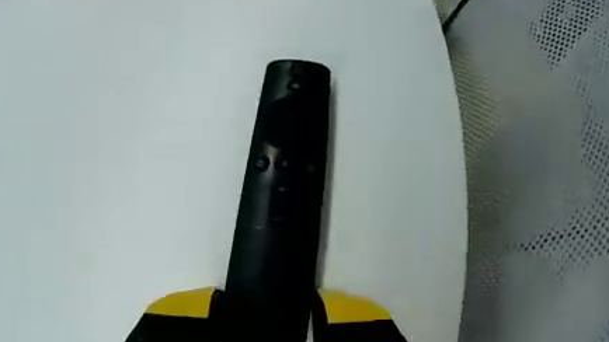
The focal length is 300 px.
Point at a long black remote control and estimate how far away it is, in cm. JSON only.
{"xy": [265, 300], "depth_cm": 10.1}
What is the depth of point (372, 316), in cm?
8.0
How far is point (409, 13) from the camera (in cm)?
21.1
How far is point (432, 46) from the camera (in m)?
0.193
